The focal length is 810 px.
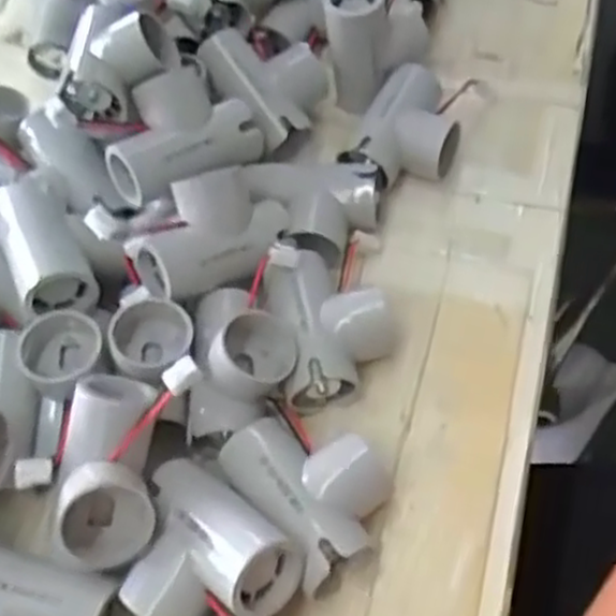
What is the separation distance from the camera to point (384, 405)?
38.7cm

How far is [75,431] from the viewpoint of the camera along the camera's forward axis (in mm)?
340

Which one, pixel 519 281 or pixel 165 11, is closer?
pixel 519 281

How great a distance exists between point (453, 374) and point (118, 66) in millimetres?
227

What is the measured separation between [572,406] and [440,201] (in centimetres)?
78.2

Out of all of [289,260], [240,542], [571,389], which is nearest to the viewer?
[240,542]

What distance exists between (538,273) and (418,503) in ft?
0.454

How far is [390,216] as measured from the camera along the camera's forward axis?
1.445ft

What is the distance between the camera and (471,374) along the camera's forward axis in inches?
15.43

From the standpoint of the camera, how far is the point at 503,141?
45.9cm

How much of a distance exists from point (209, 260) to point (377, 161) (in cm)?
11.5

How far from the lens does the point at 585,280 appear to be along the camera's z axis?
1218 mm

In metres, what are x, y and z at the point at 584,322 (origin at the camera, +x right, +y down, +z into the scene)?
(0.396, 0.021, 1.128)

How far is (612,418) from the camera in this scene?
113.8cm

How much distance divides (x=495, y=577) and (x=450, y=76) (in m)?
0.304

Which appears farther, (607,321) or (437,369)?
(607,321)

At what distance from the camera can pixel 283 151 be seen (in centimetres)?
45.2

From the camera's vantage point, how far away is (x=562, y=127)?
466mm

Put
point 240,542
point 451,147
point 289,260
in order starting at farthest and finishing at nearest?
point 451,147 > point 289,260 > point 240,542

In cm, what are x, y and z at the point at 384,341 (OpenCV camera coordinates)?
(3.6, 1.6, 38.1)

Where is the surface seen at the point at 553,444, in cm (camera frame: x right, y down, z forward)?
(34.6, 19.3, 111.8)

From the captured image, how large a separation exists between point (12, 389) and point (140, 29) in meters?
0.182

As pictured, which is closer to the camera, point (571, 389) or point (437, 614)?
point (437, 614)
